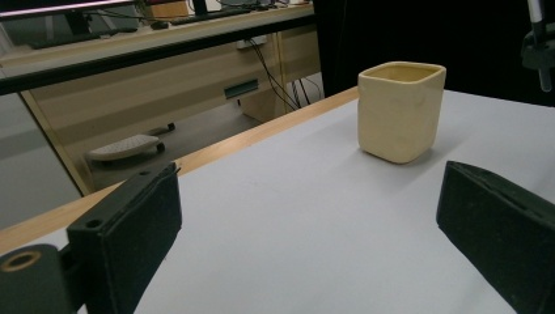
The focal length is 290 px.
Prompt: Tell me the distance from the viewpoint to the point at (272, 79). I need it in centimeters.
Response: 163.1

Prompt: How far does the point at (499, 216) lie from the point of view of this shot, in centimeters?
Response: 7.2

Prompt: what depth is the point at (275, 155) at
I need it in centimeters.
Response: 42.9

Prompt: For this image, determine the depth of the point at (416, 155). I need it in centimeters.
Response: 36.0

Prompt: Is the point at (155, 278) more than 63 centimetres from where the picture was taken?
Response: No

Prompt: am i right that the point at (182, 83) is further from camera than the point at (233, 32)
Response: Yes

